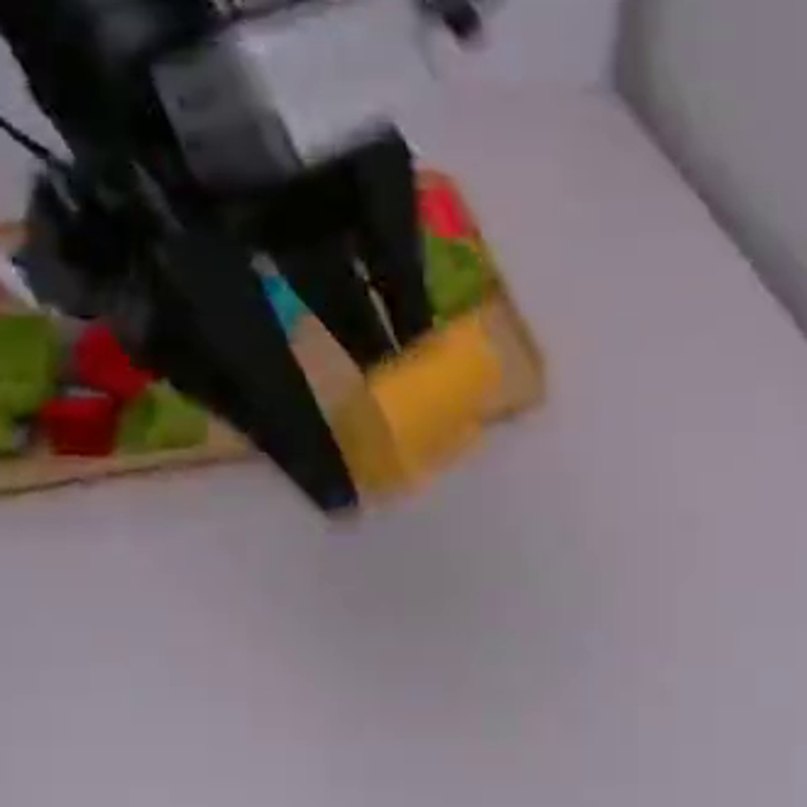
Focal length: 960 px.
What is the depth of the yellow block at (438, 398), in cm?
22.1
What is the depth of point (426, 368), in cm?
21.2
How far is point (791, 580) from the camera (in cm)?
44.8
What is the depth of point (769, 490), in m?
0.492
